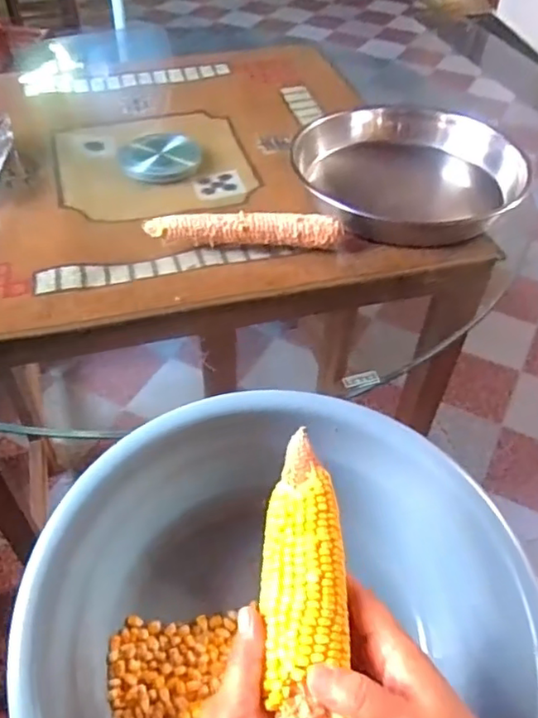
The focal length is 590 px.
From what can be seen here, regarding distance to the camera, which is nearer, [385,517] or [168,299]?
[385,517]

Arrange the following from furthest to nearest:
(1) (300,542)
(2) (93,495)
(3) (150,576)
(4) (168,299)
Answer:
(4) (168,299), (3) (150,576), (2) (93,495), (1) (300,542)

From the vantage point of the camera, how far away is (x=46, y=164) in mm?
793

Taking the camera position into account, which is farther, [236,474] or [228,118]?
[228,118]

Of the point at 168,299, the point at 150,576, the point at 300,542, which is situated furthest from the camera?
the point at 168,299

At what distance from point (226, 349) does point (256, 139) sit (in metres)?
0.361

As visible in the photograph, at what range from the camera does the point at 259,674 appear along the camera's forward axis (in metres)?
0.301

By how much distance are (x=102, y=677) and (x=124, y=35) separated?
2.265 m

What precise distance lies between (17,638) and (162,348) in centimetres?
106.4

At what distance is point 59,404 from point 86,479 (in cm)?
91.5

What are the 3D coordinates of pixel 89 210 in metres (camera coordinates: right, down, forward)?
(-0.219, -0.178, 0.725)

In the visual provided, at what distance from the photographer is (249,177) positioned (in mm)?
811

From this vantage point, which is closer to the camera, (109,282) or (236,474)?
(236,474)

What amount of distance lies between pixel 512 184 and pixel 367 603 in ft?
1.902

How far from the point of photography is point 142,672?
43.0 centimetres

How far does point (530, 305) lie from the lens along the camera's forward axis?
163.9cm

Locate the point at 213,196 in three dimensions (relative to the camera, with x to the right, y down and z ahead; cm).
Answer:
(-7.2, -20.6, 77.4)

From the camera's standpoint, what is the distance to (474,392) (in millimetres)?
1367

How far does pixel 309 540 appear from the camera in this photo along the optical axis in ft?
1.107

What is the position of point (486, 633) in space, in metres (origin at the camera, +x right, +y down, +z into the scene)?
(0.159, 0.201, 0.418)

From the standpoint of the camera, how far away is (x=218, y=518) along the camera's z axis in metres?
0.478

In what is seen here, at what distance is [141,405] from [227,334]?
2.246 feet

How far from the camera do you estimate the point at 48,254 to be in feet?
2.188
